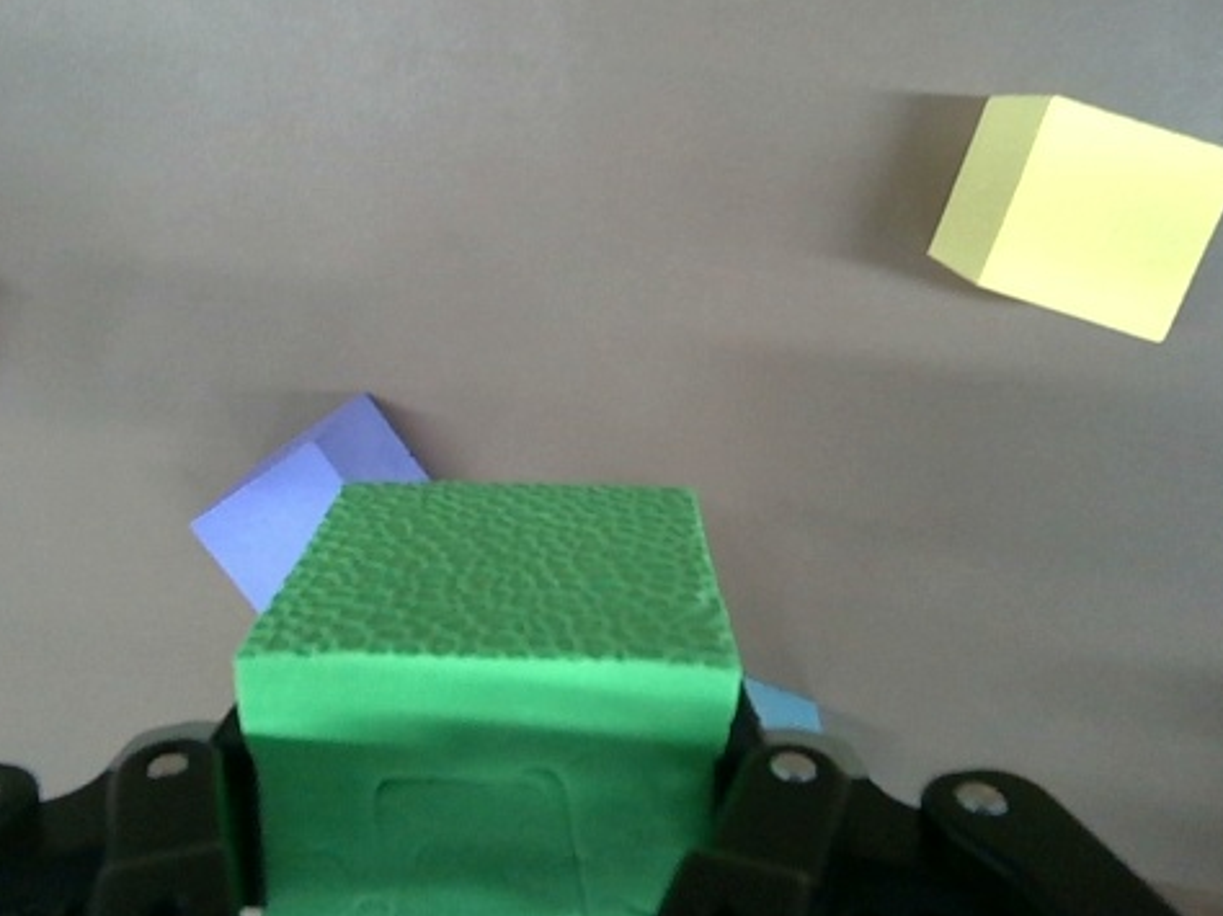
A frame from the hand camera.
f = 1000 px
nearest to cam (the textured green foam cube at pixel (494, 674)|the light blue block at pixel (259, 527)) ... textured green foam cube
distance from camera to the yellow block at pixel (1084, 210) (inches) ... 11.8
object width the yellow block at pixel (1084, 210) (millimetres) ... 78
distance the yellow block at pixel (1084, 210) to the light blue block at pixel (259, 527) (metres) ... 0.293
